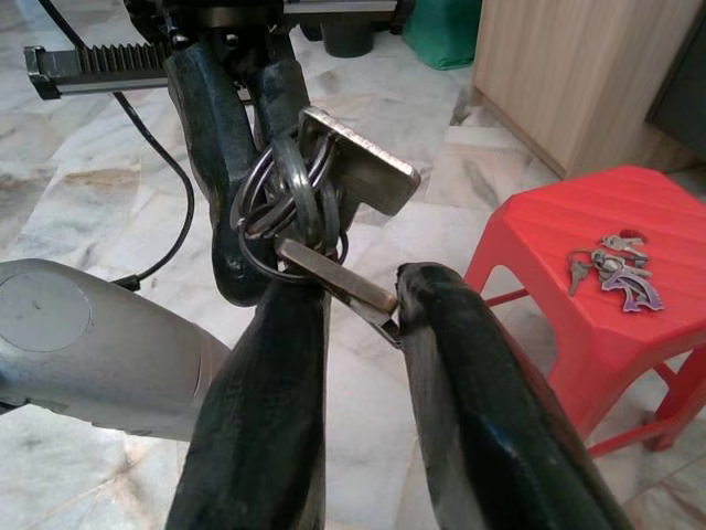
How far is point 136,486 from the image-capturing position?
849mm

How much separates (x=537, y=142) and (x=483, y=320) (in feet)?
4.540

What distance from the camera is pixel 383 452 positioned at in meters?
0.850

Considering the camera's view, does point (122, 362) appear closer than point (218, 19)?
No

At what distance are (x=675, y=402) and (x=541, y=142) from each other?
2.649 ft

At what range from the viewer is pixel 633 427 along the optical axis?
86.4 centimetres

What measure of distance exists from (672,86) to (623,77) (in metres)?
0.125

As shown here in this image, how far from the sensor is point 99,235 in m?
1.318

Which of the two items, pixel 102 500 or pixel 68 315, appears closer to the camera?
pixel 68 315

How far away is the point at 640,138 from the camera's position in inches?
44.67

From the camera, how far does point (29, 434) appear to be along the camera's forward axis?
3.063 ft

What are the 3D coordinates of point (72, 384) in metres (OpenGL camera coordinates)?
(-0.169, -0.076, -0.268)

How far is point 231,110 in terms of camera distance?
0.410 ft

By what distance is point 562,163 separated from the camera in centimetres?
122.0

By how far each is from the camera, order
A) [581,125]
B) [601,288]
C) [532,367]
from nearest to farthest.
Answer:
[532,367] → [601,288] → [581,125]

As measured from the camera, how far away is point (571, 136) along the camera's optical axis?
115.3 cm

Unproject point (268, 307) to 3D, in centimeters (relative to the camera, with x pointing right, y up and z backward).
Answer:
(-1.3, -0.8, -7.2)

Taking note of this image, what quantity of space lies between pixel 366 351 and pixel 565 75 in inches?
33.45

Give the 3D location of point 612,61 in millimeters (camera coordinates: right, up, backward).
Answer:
(575, 434, -969)

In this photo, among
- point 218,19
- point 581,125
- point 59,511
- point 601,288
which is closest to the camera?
point 218,19

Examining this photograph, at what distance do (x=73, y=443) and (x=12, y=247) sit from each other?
0.703m

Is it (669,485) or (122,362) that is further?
(669,485)

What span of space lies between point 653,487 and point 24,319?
570 millimetres
